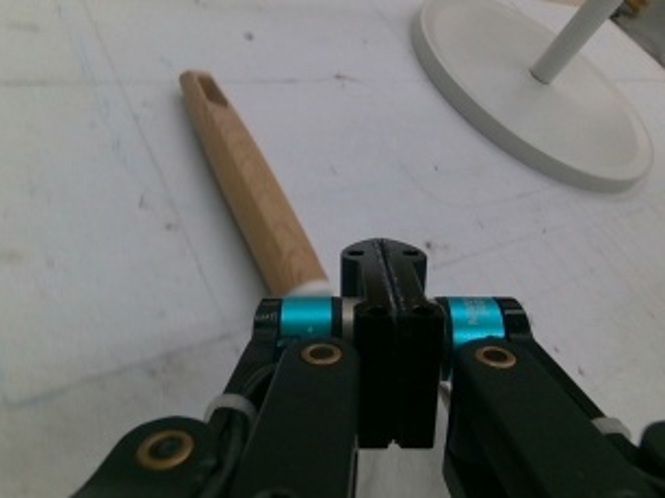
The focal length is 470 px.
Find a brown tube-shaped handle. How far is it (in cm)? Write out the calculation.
Location: (254, 198)
Edges: (224, 191), (269, 169)
Span in pixels = √((269 − 224)² + (191 − 169)²) = 50 px
Real span ≈ 1.9 cm
Depth = focal length × real span / span in pixels = 470 × 1.9 / 50 = 17.9 cm
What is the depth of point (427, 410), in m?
0.08
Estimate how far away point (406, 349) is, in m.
0.08
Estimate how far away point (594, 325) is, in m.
0.24
